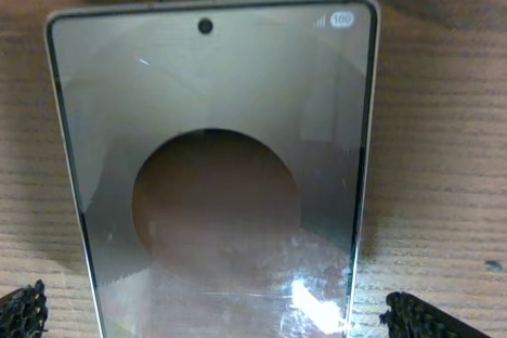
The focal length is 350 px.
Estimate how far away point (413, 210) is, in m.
0.10
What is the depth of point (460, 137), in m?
0.10
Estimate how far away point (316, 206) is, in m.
0.10
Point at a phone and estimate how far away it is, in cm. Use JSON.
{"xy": [213, 89], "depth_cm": 9.1}
